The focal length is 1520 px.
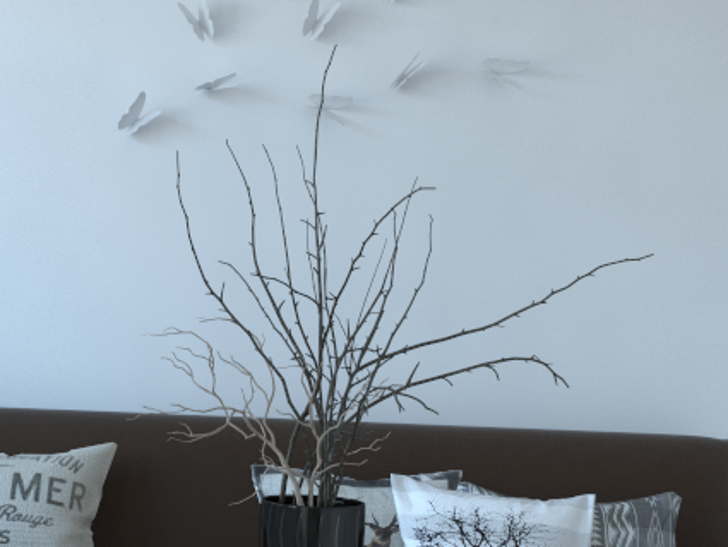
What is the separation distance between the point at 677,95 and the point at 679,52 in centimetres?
11

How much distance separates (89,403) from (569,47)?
59.8 inches

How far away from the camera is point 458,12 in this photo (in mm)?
3946

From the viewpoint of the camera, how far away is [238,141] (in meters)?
3.88

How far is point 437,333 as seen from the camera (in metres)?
3.92

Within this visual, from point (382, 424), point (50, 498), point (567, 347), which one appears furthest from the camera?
point (567, 347)

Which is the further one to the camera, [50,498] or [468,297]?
[468,297]

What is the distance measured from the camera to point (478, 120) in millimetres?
3944

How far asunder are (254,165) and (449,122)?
20.0 inches

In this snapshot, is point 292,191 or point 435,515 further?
point 292,191

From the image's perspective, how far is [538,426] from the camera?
394cm

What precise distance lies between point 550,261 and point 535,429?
17.9 inches

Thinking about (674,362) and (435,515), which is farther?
(674,362)

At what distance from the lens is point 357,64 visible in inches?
154

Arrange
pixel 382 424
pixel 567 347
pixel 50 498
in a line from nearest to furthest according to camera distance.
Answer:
1. pixel 50 498
2. pixel 382 424
3. pixel 567 347

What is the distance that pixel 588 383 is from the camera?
156 inches

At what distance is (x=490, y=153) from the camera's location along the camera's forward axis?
12.9 ft

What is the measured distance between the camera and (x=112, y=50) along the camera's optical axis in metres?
3.85

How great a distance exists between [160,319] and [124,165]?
1.33ft

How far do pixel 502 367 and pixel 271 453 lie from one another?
676 millimetres

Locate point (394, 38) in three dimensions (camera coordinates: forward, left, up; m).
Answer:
(3.93, -0.07, 0.60)

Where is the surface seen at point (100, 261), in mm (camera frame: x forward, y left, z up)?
(3831, 671, 31)

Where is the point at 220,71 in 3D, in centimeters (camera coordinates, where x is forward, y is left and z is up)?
(388, 37, 52)
